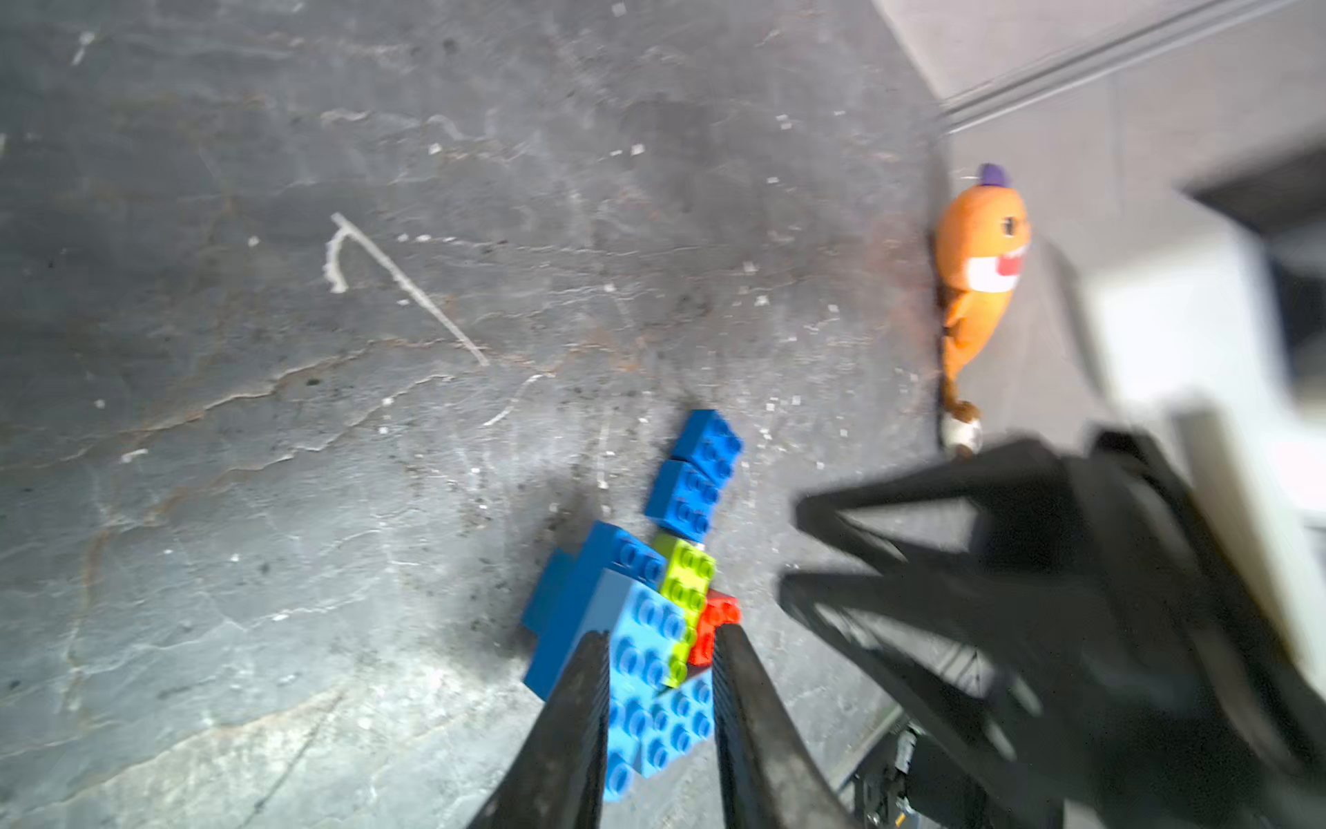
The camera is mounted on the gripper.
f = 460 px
After a quarter turn clockwise of the image, which of the red block @ (720, 606) or the thin white scratch @ (532, 378) lies closer to the left edge?
A. the thin white scratch
B. the red block
Answer: B
If the picture were flipped upside down, would the red block @ (720, 606) be above the thin white scratch @ (532, 378)?
A. no
B. yes
Answer: B
